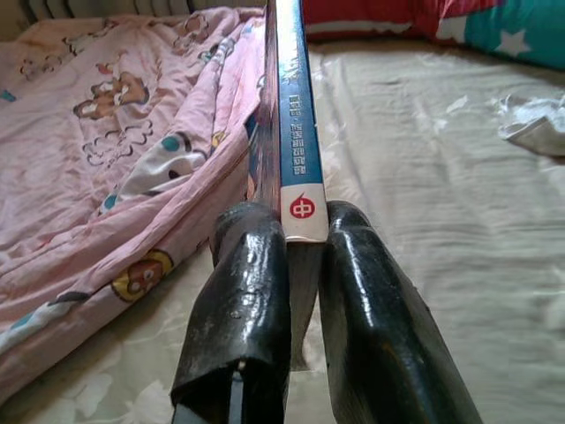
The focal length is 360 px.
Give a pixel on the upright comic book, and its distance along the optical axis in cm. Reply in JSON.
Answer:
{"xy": [296, 132], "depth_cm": 9.9}

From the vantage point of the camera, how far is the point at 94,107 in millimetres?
804

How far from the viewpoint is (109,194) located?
21.23 inches

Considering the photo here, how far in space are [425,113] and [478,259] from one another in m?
0.346

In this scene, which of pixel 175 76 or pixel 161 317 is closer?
pixel 161 317

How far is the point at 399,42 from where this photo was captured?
34.71 inches

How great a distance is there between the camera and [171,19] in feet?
3.754

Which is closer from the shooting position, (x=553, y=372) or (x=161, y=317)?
(x=553, y=372)

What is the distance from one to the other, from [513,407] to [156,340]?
1.170 ft

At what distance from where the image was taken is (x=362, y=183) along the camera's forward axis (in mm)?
542

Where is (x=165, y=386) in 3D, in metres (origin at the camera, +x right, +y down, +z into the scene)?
(-0.116, 0.177, 0.356)

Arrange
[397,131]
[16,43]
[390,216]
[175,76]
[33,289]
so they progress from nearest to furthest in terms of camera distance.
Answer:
[33,289] → [390,216] → [397,131] → [175,76] → [16,43]

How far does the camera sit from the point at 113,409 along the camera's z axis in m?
0.344

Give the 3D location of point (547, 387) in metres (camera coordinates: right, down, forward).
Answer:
(0.245, 0.160, 0.319)

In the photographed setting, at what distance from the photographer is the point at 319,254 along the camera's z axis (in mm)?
79

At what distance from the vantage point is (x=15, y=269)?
42.3 centimetres

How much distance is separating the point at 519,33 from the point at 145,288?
82.8 centimetres

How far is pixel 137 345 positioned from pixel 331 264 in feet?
1.268
